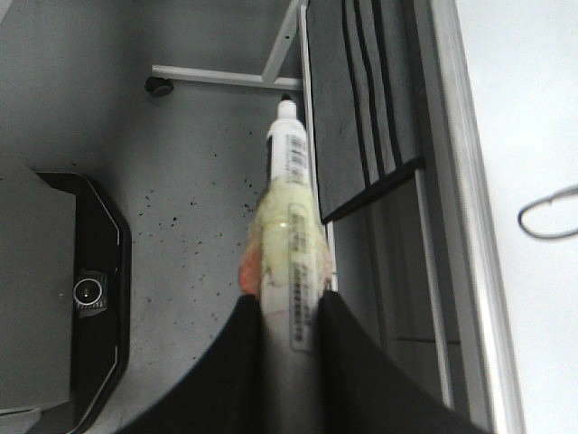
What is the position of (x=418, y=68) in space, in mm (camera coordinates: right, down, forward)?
(124, -137, 438)

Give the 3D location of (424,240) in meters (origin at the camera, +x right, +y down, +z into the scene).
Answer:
(0.130, 0.032, 0.434)

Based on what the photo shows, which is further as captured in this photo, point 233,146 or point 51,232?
point 233,146

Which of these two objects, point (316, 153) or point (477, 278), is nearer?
point (477, 278)

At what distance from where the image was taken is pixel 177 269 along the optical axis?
1.028 metres

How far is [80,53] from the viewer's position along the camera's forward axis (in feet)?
3.607

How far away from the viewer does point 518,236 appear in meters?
0.300

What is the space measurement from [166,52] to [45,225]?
62.0cm

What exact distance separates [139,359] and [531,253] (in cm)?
87.5

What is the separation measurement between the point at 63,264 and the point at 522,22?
0.753 m

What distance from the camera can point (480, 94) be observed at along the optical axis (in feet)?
1.083

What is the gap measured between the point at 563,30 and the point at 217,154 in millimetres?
911

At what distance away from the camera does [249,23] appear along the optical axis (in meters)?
1.234

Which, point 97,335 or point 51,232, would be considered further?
point 97,335

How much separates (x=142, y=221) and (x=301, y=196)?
974 mm

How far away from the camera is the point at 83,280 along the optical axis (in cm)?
80.2

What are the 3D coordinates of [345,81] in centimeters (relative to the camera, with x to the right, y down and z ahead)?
(7.3, -17.2, 60.8)

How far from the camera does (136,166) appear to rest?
106.5 centimetres

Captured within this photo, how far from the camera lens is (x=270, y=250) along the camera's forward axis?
0.376ft

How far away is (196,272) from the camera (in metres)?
1.039

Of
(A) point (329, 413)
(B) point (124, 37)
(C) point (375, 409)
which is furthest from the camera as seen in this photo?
(B) point (124, 37)

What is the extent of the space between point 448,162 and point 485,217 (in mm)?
54

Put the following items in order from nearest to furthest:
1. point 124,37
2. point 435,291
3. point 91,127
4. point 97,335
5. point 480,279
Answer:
1. point 480,279
2. point 435,291
3. point 97,335
4. point 91,127
5. point 124,37
